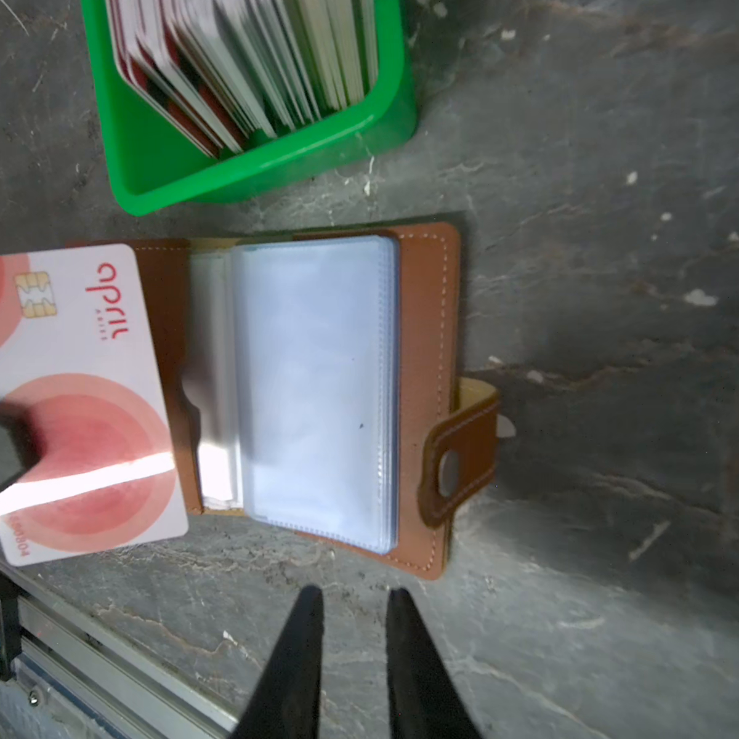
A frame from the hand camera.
**Which way, and how far, should the hand shift sideways to be centered on the small green tray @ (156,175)?
A) 61 millimeters to the right
B) 61 millimeters to the left**
B) 61 millimeters to the left

**Sideways distance, fingertips to the tan-brown leather bifold card holder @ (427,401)?
A) 24 millimeters to the right
B) 24 millimeters to the left**
A) 24 millimeters to the right

**In the approach direction, what's the distance between the fingertips and the tan-brown leather bifold card holder?
A) 48 millimeters
B) 23 millimeters
C) 99 millimeters**
A) 48 millimeters

**find the forward offset of the small green tray from the fingertips along the gripper's axis
A) 152 millimeters
B) 82 millimeters
C) 279 millimeters**
B) 82 millimeters

**I want to point straight at the small green tray. In my camera view, up or down?
A) up
B) down**
A) up

